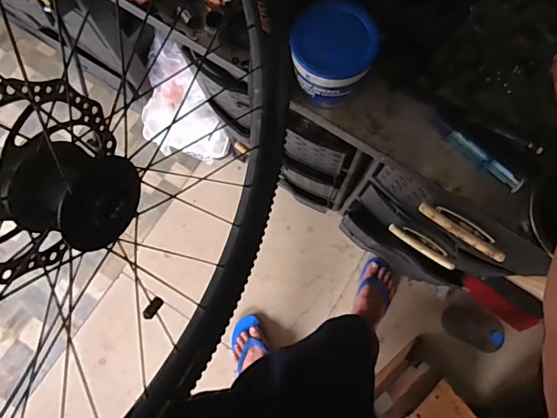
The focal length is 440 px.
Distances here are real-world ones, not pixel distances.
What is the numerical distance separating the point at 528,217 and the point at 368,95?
253 mm

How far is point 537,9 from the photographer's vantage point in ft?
1.81

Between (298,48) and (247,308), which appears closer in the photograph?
(298,48)

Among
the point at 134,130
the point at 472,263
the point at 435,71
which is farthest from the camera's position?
the point at 134,130

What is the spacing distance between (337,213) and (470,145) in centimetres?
84.6

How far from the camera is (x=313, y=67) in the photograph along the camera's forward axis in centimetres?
48.9

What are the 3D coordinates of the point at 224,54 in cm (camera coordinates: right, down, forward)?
(-7.4, -21.7, 58.9)

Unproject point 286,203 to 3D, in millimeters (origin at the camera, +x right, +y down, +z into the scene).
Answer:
(34, -28, 1476)

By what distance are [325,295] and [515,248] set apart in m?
0.71

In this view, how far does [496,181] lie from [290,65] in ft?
0.99

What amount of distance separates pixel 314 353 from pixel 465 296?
0.78 m

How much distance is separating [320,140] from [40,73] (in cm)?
136.1

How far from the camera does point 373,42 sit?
0.48m

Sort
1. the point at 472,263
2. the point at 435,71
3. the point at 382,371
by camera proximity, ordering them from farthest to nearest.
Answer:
the point at 382,371
the point at 472,263
the point at 435,71

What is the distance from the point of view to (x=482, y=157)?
1.736 ft

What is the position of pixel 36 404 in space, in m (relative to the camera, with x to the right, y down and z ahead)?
(-0.642, 0.508, 1.348)

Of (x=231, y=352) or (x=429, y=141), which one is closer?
(x=429, y=141)

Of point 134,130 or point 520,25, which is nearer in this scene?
point 520,25

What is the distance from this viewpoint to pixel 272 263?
4.690ft

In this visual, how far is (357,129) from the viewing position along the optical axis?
56.0 cm

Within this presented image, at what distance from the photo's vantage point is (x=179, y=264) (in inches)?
58.52

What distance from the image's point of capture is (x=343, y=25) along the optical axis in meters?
0.48

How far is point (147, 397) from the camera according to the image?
1.682ft
